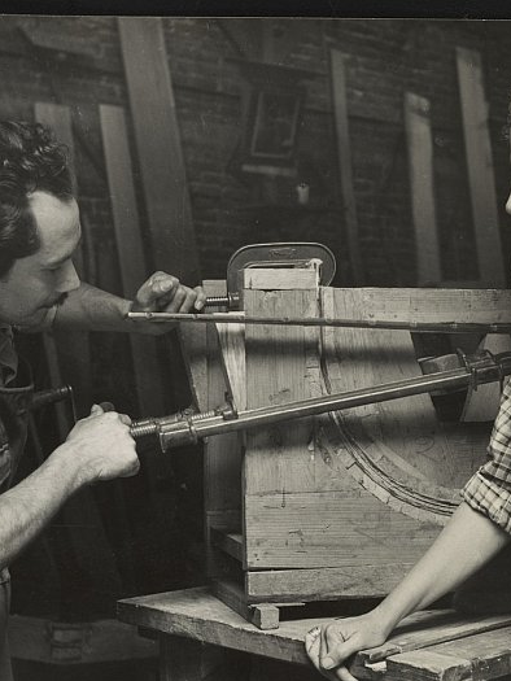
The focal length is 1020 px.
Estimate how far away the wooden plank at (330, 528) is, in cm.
184.8
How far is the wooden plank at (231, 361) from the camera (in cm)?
188.8
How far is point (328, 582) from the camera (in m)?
1.85
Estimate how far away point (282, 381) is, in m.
1.87
